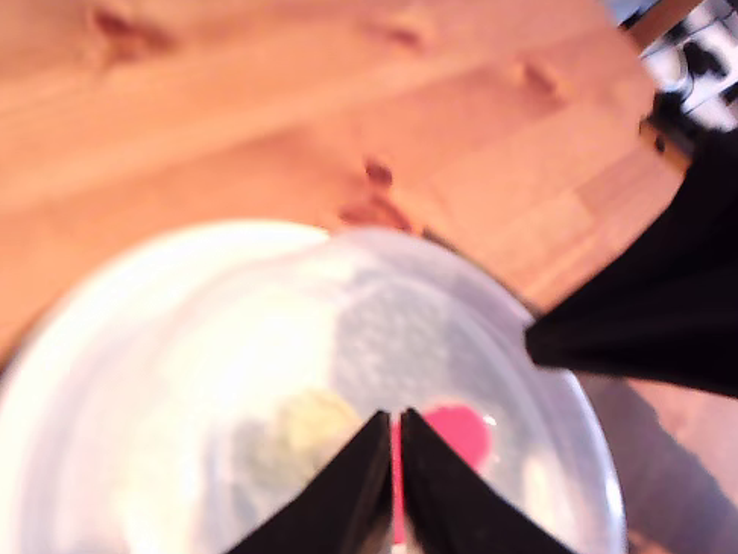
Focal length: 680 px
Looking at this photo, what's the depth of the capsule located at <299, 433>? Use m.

Roughly 0.240 meters.

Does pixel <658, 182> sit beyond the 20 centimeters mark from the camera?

yes

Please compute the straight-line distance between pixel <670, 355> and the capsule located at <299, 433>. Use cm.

Straight line: 12.3 centimeters.

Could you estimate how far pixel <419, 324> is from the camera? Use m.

About 0.286 meters.

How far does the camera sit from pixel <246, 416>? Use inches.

Around 9.2 inches.

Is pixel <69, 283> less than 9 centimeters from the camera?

no

